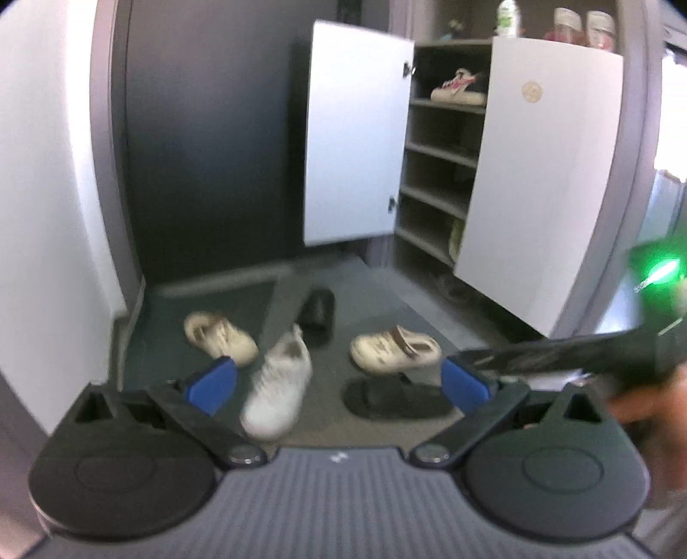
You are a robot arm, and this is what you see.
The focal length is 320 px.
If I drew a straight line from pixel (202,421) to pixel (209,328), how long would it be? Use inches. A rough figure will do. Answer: 33
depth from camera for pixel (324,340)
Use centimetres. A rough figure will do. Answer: 94
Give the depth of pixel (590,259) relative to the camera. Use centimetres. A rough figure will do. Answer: 62
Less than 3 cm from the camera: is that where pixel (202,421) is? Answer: No.
